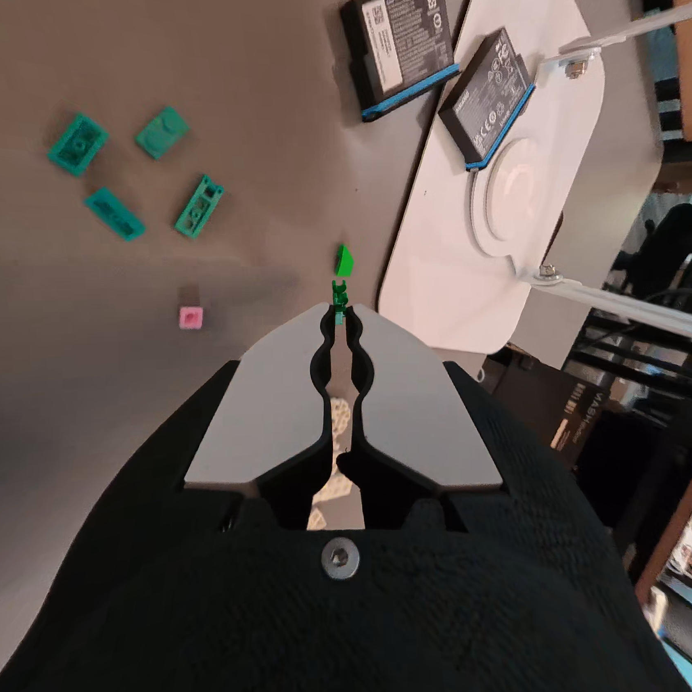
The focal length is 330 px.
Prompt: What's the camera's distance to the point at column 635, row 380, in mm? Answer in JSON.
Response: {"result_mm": 1445}

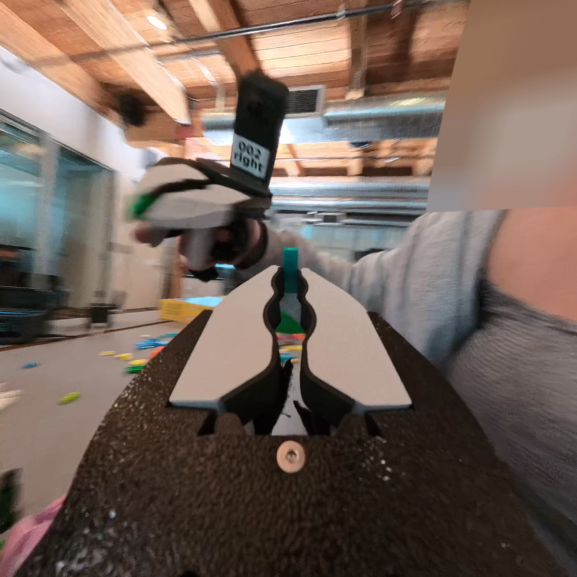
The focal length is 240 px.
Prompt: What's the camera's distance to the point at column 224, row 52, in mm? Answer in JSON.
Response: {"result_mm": 2414}

